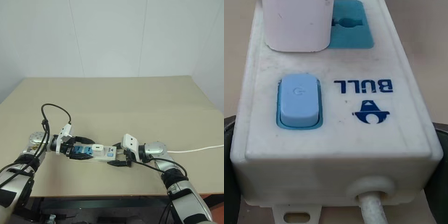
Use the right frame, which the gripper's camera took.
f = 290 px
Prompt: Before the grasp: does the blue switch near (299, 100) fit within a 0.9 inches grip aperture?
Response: Yep.

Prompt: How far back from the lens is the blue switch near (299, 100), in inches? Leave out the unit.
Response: 3.0

